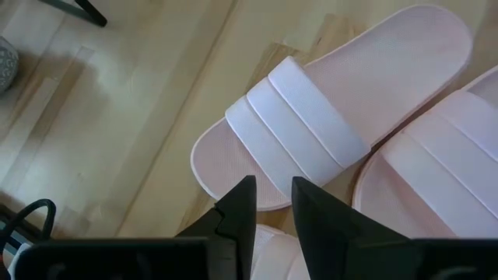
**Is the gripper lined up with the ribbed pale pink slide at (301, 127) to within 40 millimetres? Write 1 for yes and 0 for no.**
1

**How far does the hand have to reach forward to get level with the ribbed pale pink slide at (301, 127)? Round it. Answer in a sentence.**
The axial distance from the jaws to the ribbed pale pink slide at (301, 127) is 8 centimetres.

